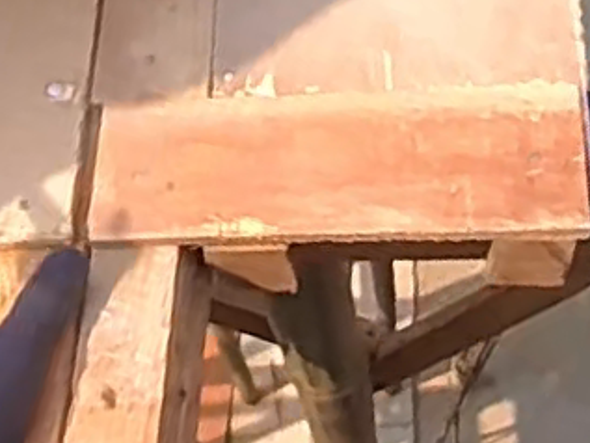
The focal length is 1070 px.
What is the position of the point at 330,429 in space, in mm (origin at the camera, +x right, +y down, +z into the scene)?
(35, 204, 1045)

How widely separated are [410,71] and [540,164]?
92 millimetres

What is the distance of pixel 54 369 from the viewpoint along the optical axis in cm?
53.4

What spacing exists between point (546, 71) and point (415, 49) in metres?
0.07

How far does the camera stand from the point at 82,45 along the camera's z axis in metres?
0.62

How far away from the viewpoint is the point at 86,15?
626 millimetres

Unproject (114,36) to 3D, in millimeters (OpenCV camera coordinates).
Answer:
(-101, -105, 617)

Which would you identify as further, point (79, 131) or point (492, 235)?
point (79, 131)

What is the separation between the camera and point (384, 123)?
0.56 metres

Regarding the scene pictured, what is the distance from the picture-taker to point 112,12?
2.051 feet

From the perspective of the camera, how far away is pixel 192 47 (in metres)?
0.61

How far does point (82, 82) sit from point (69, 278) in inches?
4.71

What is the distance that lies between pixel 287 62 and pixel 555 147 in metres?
0.16

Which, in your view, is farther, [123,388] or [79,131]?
[79,131]

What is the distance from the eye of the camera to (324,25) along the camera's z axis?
60.7 centimetres

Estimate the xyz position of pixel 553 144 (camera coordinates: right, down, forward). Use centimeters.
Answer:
(13.6, -4.1, 55.1)

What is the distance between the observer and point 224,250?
558 mm

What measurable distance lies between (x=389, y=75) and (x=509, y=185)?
95 mm

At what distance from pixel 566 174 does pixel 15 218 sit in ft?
0.94

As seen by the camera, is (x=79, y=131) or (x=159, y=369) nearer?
(x=159, y=369)

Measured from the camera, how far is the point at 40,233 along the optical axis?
566 mm
